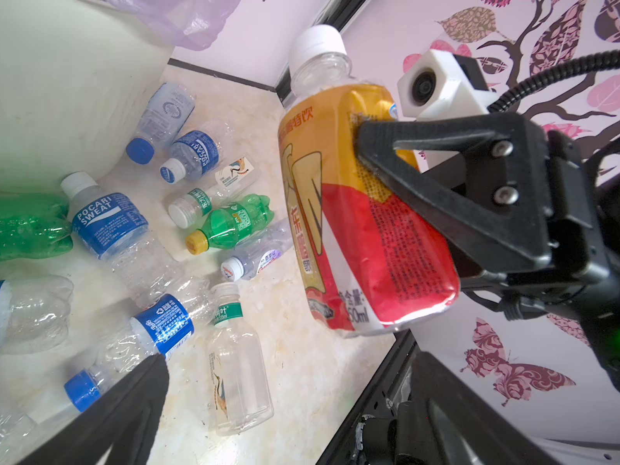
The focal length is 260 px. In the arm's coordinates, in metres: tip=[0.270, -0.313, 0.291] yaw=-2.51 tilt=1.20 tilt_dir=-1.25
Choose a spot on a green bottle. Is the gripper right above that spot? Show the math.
Green bottle: pixel (28, 223)
Going straight down, the gripper lands at: (118, 405)
Error right in the image ≈ -0.129 m
Error up in the image ≈ 0.127 m
Image right, in the arm's axes = (cos(yaw), sin(yaw)) = (cos(-2.51), sin(-2.51)) = (-0.807, -0.590)
Image up, in the arm's axes = (-sin(yaw), cos(yaw)) = (0.590, -0.807)
Move = error right × image right + error up × image up = -0.129 × (-0.807, -0.590) + 0.127 × (0.590, -0.807) = (0.179, -0.026) m
New position = tip + move = (0.270, -0.313) + (0.179, -0.026) = (0.449, -0.339) m
Length of the move = √(0.179² + (-0.026)²) = 0.181 m
Lined up (within 0.02 m)? 0.181 ≥ 0.02, so no
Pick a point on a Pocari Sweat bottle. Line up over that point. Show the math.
Pocari Sweat bottle: pixel (111, 225)
Going straight down, the gripper lands at: (118, 405)
Error right in the image ≈ -0.068 m
Error up in the image ≈ 0.148 m
Image right, in the arm's axes = (cos(yaw), sin(yaw)) = (cos(-2.51), sin(-2.51)) = (-0.807, -0.590)
Image up, in the arm's axes = (-sin(yaw), cos(yaw)) = (0.590, -0.807)
Move = error right × image right + error up × image up = -0.068 × (-0.807, -0.590) + 0.148 × (0.590, -0.807) = (0.142, -0.079) m
New position = tip + move = (0.270, -0.313) + (0.142, -0.079) = (0.412, -0.392) m
Length of the move = √(0.142² + (-0.079)²) = 0.162 m
Lined up before the move (within 0.02 m)? 0.162 ≥ 0.02, so no
